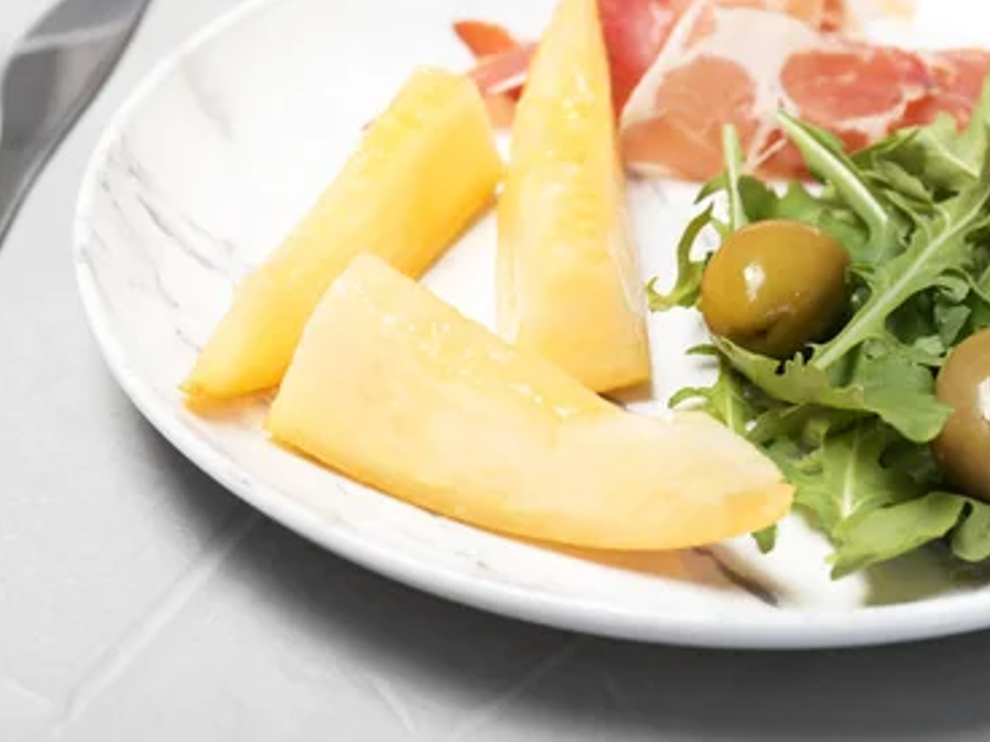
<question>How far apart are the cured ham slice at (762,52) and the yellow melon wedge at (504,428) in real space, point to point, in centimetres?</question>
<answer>Roughly 13.3 centimetres in a straight line.</answer>
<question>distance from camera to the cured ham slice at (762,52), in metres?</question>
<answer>Roughly 0.542 metres from the viewpoint.</answer>
